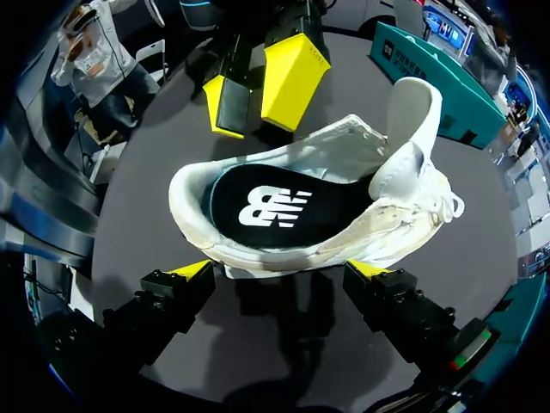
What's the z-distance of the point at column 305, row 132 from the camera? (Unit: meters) 0.251 m.
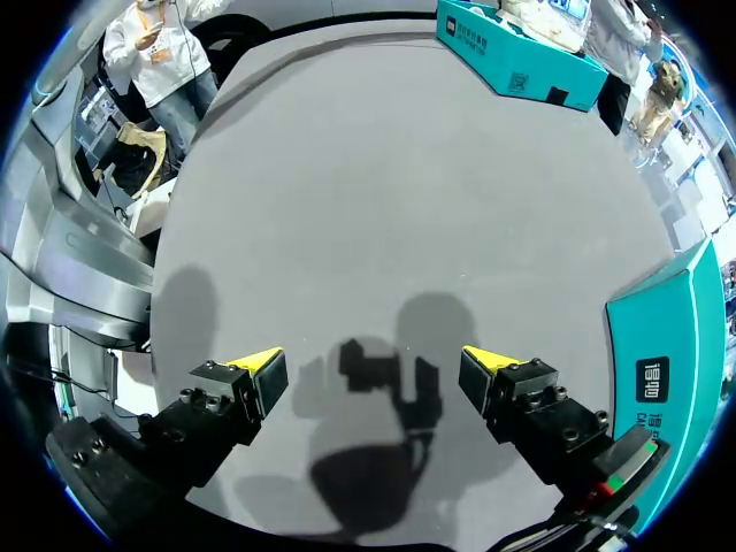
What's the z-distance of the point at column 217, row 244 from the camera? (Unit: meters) 0.266 m.
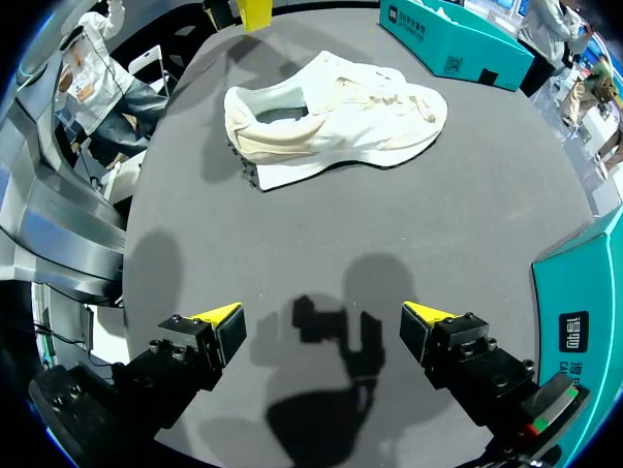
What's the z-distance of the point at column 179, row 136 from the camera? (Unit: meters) 0.330 m.
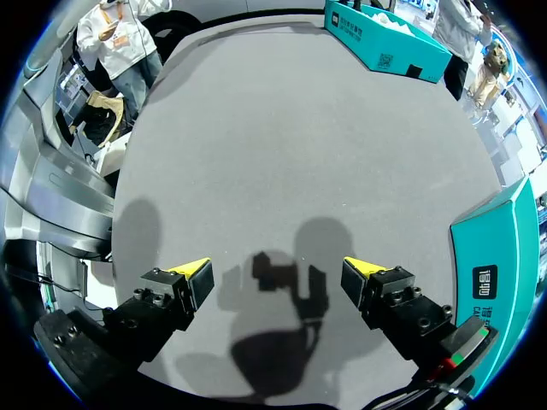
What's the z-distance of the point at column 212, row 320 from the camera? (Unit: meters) 0.190 m.
